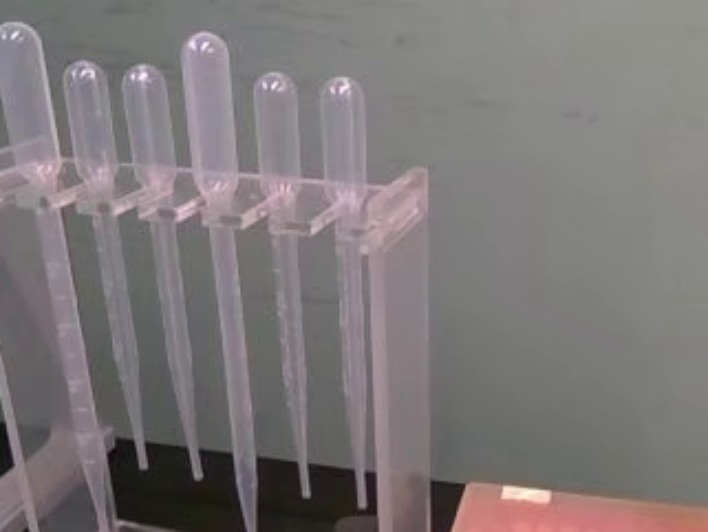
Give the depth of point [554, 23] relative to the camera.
24.4 in
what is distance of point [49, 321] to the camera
13.5 in
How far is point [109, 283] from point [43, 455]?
3.2 in
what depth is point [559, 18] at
24.3 in
